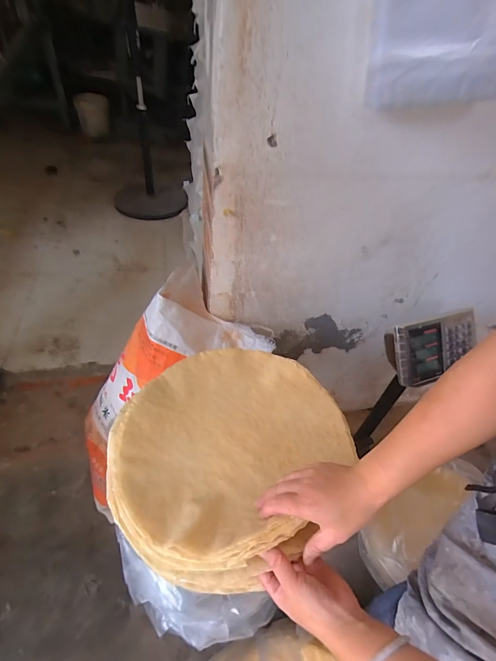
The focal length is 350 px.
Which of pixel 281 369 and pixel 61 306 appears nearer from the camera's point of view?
pixel 281 369

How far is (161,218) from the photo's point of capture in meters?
2.112

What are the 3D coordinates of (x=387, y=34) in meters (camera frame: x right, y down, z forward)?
(0.187, -0.399, 0.478)

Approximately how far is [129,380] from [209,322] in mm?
262

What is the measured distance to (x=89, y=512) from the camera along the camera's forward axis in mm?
1055

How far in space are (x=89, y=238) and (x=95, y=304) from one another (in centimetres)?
55.6

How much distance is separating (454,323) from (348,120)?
0.534 metres

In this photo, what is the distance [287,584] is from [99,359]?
118.8 centimetres

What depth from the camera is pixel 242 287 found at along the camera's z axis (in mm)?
840

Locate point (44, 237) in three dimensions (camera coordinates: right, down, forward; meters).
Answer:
(-1.090, -0.501, 1.873)

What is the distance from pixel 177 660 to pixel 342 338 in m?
0.953

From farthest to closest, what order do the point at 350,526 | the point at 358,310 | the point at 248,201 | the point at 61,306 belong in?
the point at 61,306, the point at 358,310, the point at 248,201, the point at 350,526

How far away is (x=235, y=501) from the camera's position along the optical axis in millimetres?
475

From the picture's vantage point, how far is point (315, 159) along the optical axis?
25.54 inches

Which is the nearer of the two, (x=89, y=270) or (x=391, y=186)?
(x=391, y=186)

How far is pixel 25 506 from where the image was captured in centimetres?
107.2

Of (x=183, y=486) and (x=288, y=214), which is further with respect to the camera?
(x=288, y=214)

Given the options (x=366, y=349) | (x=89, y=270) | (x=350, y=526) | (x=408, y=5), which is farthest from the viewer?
(x=89, y=270)

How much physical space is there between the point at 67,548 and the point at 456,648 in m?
0.990

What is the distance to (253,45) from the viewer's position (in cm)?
51.8

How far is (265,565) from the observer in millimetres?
408

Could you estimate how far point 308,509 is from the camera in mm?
392

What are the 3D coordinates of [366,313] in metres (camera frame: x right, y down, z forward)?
(0.334, -0.049, 0.993)
